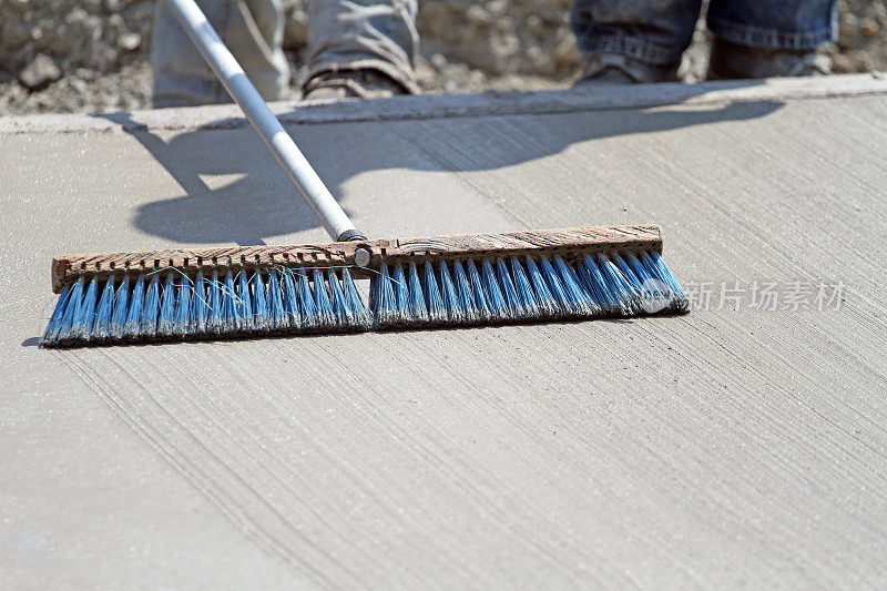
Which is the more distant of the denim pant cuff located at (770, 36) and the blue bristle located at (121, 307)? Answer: the denim pant cuff
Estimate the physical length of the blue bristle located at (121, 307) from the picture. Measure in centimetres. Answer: ~8.0cm
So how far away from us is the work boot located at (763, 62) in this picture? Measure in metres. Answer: ~2.546m
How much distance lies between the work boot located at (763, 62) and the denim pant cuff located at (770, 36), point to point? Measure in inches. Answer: ~2.8in
